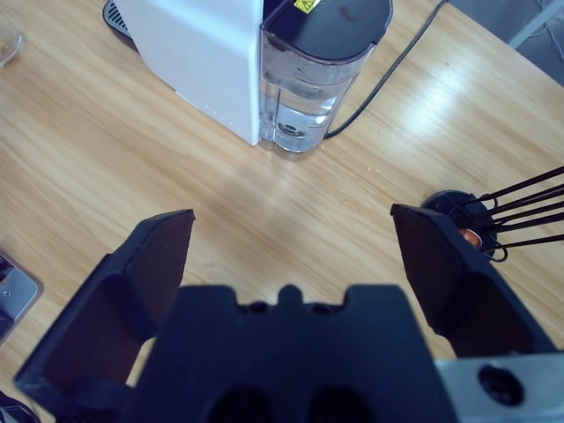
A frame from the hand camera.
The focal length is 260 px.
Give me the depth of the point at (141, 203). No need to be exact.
I'd say 31 centimeters.
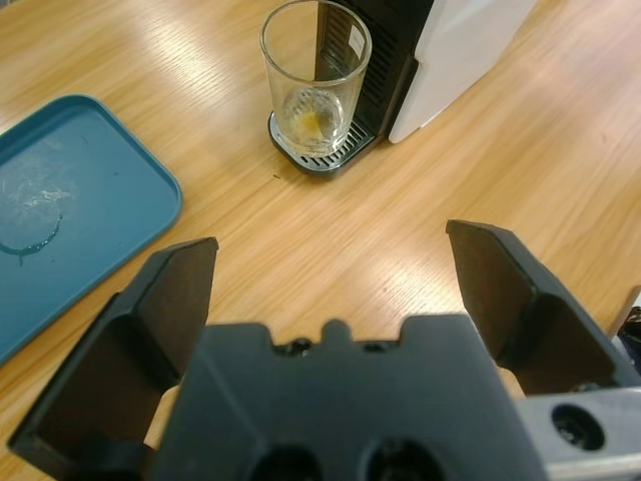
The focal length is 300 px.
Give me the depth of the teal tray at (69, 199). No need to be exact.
I'd say 26 centimeters.
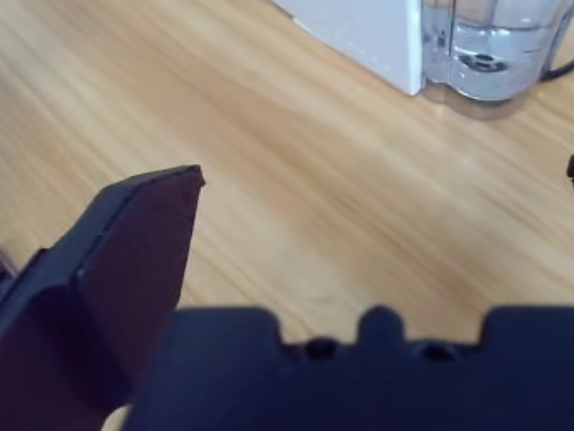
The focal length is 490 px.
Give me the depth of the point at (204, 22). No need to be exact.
I'd say 42 centimeters.
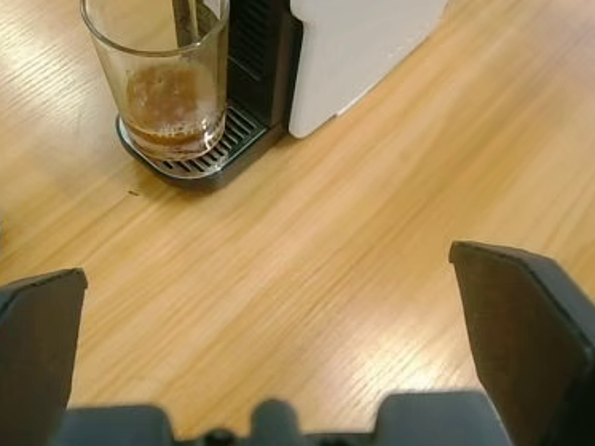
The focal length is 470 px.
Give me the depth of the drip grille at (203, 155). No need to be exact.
I'd say 31 centimeters.
